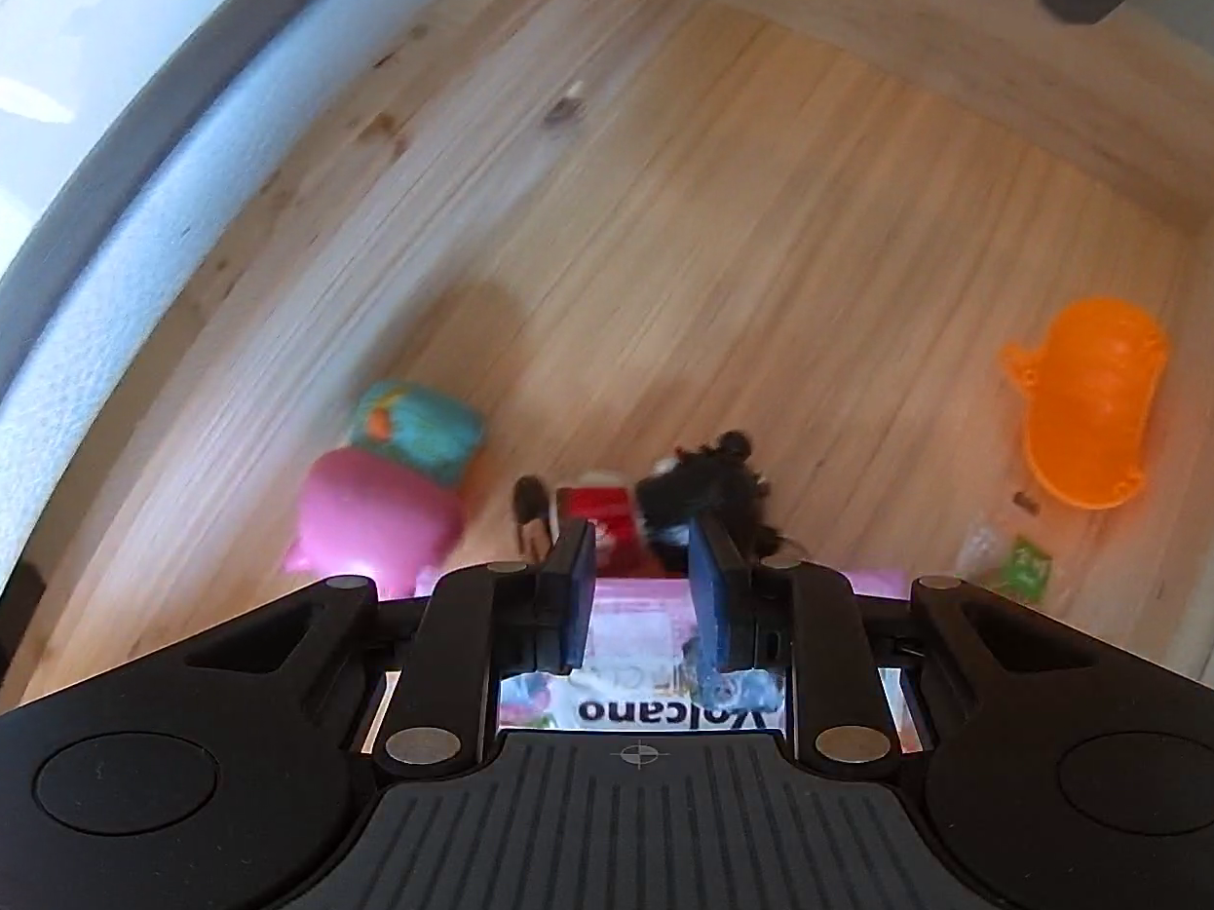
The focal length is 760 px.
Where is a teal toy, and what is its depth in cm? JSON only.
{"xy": [409, 424], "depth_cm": 21.1}
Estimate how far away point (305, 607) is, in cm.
9.1
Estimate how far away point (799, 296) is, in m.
0.225
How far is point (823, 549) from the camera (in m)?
0.199
